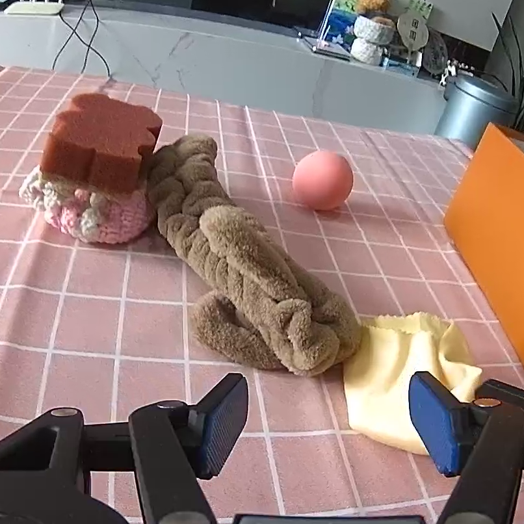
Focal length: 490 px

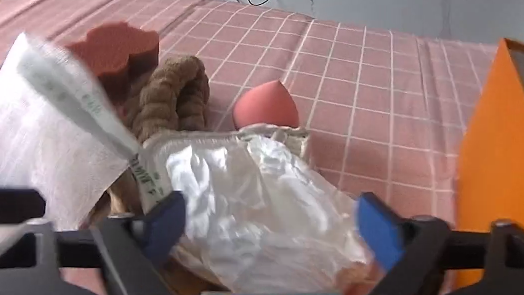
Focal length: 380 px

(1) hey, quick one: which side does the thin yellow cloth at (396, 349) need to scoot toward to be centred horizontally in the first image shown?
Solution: left
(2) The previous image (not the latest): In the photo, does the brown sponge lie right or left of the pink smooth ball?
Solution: left
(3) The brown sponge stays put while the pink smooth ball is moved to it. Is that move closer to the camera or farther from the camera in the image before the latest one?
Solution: closer
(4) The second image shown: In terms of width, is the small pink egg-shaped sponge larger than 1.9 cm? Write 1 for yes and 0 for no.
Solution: 1
